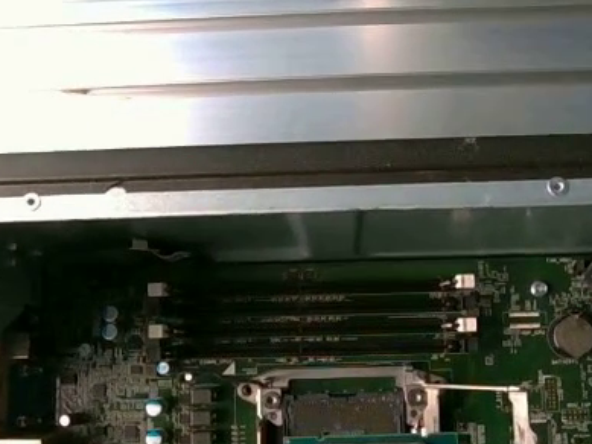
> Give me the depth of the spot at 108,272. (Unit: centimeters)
31 cm
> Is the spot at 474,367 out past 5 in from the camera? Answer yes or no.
yes
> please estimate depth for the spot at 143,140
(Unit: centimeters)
35 cm
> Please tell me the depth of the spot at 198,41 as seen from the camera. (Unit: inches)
14 in
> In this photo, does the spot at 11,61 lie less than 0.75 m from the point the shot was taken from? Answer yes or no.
yes
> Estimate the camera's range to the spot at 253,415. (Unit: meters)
0.29 m
